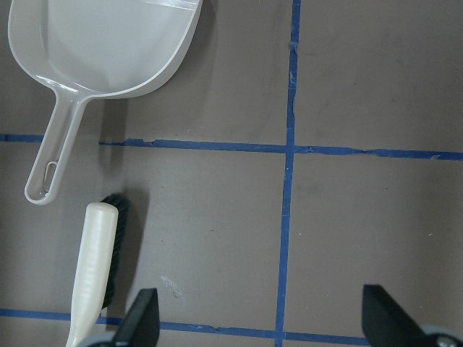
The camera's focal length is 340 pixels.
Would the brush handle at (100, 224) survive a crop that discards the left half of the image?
No.
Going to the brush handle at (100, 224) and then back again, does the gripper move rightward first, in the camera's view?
No.
